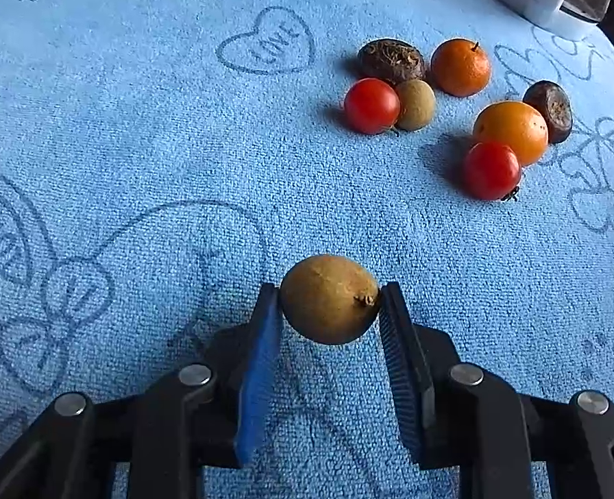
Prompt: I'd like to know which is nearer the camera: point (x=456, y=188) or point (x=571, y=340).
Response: Point (x=571, y=340)

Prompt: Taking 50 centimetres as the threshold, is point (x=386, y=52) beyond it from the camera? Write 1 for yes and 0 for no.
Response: 0

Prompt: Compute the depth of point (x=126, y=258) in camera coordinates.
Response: 14.1 centimetres

